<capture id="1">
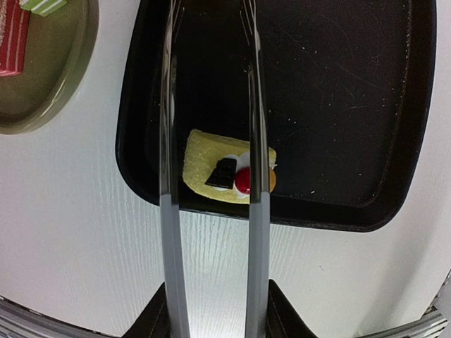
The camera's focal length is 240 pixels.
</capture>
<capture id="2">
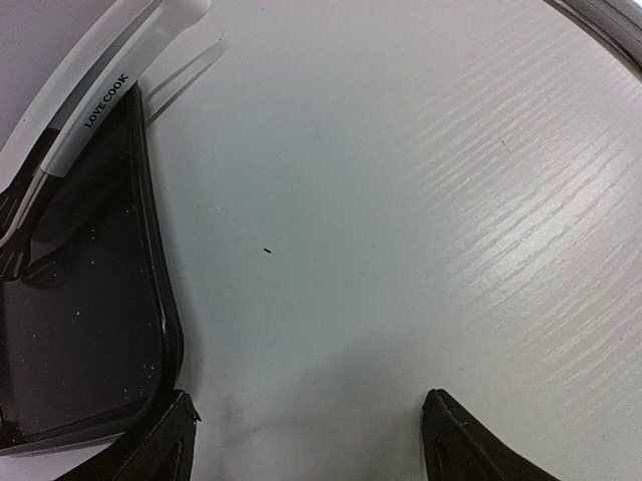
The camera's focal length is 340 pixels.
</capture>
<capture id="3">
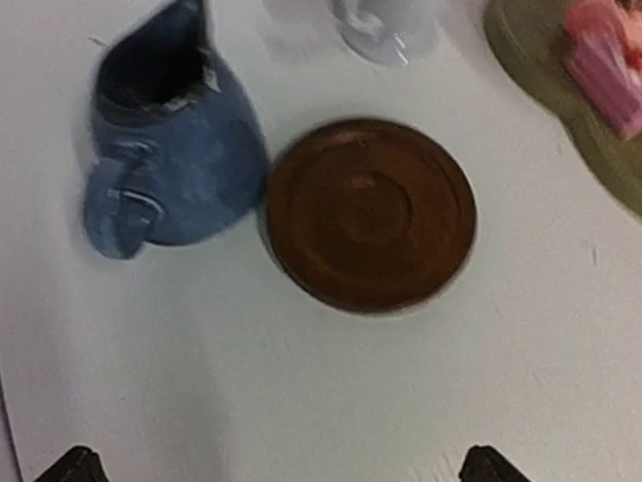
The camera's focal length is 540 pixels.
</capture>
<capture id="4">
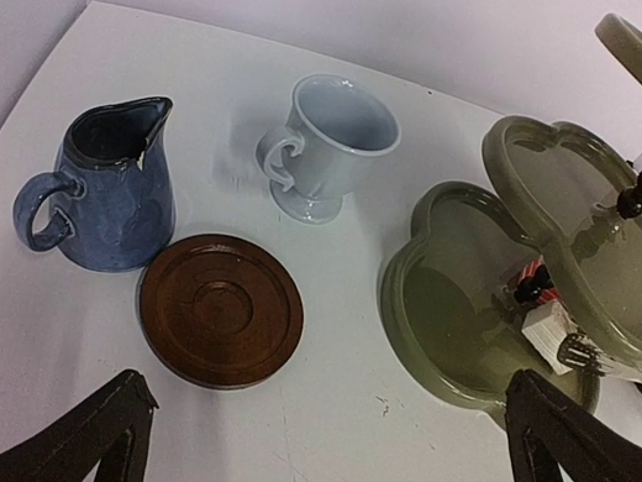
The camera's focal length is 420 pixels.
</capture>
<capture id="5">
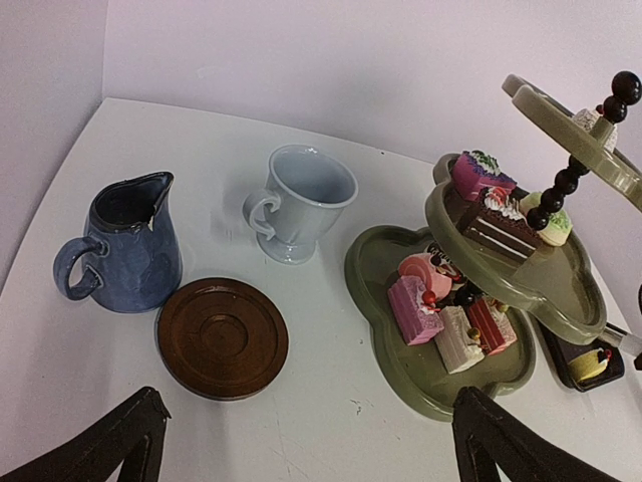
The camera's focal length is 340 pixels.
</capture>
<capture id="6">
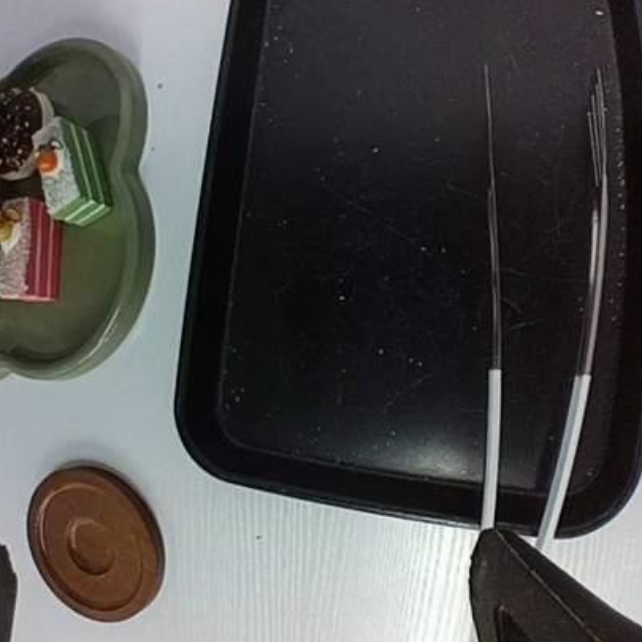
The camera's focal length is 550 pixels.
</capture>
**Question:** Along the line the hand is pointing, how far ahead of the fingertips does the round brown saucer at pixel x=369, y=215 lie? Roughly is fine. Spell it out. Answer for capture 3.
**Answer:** eighteen centimetres

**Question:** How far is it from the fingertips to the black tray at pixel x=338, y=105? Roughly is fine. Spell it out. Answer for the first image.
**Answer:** sixteen centimetres

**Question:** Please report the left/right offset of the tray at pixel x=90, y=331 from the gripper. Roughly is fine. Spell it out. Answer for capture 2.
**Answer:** left by thirteen centimetres

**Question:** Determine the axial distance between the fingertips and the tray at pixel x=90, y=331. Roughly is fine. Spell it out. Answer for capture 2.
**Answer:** six centimetres

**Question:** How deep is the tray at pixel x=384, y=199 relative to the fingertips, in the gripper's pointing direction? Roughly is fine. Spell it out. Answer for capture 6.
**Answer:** twenty-one centimetres

